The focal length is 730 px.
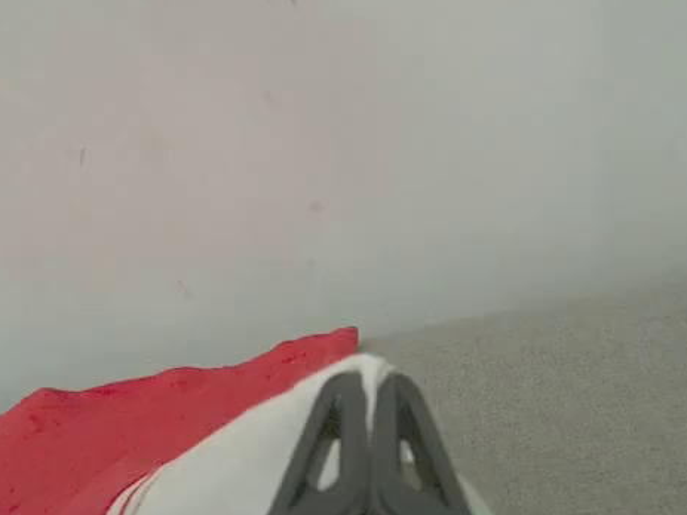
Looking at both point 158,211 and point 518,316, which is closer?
point 518,316

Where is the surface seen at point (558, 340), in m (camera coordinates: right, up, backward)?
(0.127, -0.050, -0.430)

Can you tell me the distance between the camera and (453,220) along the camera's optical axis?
56.5cm

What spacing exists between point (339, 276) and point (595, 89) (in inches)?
9.36

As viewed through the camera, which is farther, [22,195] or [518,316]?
[22,195]

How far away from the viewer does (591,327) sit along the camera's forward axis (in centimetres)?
43.4

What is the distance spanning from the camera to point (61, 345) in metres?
0.637

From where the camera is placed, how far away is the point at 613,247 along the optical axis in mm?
575

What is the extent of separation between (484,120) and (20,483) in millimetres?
376

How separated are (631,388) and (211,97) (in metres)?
0.332

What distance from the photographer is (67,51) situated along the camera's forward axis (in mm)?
503

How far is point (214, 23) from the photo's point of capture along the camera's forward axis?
492 mm

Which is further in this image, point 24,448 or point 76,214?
point 76,214

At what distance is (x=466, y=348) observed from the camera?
1.457 feet

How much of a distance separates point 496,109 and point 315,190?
14.4 cm

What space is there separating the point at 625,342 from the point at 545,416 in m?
0.079

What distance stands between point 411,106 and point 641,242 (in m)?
0.216

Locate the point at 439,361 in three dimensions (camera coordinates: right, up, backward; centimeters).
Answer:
(5.7, -6.3, -43.8)

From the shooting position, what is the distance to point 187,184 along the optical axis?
55.4 centimetres

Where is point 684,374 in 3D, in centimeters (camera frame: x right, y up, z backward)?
(17.9, -6.2, -37.8)

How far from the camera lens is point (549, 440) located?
1.170 feet
